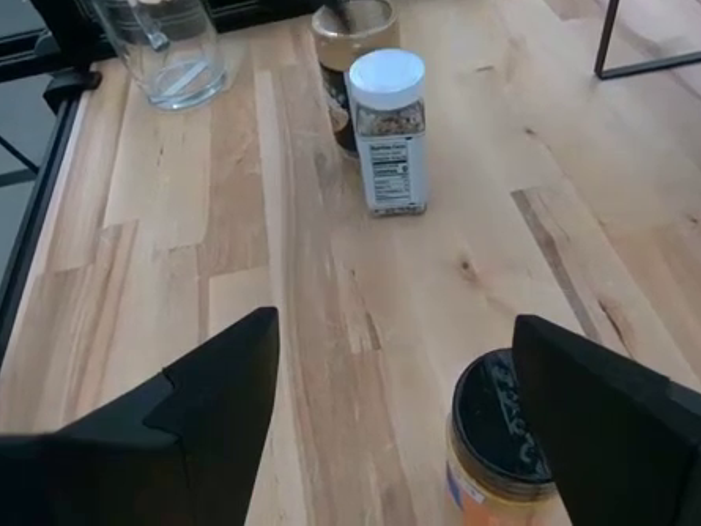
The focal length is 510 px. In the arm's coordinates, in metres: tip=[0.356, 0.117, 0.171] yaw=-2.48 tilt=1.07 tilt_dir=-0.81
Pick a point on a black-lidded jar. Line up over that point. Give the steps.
Black-lidded jar: at (500, 430)
Spot straight below the gripper: (441, 524)
Gap right in the image: about 0.023 m
Gap up in the image: about 0.004 m
Image right, in the arm's axes = (cos(yaw), sin(yaw)) = (cos(-2.48), sin(-2.48)) = (-0.789, -0.614)
Image up, in the arm's axes = (-sin(yaw), cos(yaw)) = (0.614, -0.789)
Move = gap right * image right + gap up * image up = 0.023 * (-0.789, -0.614) + 0.004 * (0.614, -0.789) = (-0.016, -0.017) m
Goal = tip + move = (0.356, 0.117) + (-0.016, -0.017) = (0.340, 0.100) m
Distance to move = sqrt((-0.016)^2 + (-0.017)^2) = 0.023 m
Lined up before moving (within 0.02 m)? 0.023 >= 0.02, so no
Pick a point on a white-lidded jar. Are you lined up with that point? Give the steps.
White-lidded jar: at (388, 129)
Spot straight below the gripper: (441, 524)
Gap right in the image: about -0.007 m
Gap up in the image: about 0.196 m
Image right, in the arm's axes = (cos(yaw), sin(yaw)) = (cos(-2.48), sin(-2.48)) = (-0.789, -0.614)
Image up, in the arm's axes = (-sin(yaw), cos(yaw)) = (0.614, -0.789)
Move = gap right * image right + gap up * image up = -0.007 * (-0.789, -0.614) + 0.196 * (0.614, -0.789) = (0.126, -0.150) m
Goal = tip + move = (0.356, 0.117) + (0.126, -0.150) = (0.482, -0.033) m
Distance to move = sqrt(0.126^2 + (-0.150)^2) = 0.196 m
Lined up (within 0.02 m)? 0.196 >= 0.02, so no
